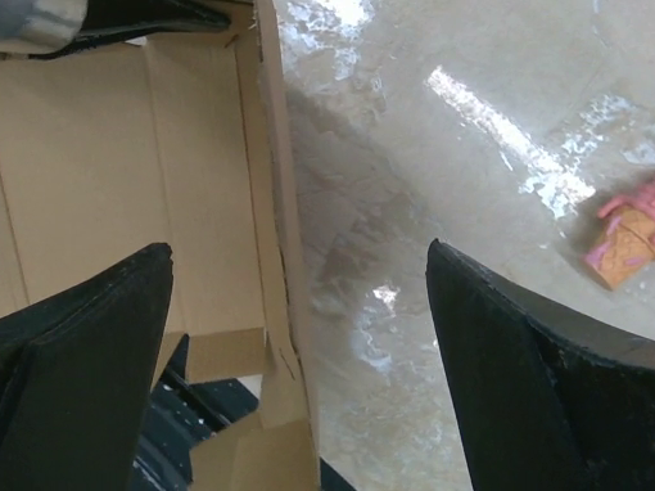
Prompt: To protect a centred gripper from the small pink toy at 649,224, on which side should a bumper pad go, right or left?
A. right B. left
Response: A.

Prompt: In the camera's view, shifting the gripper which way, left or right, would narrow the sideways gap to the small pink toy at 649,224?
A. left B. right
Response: B.

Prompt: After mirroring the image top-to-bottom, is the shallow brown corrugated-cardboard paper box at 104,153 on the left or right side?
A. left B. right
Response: A.

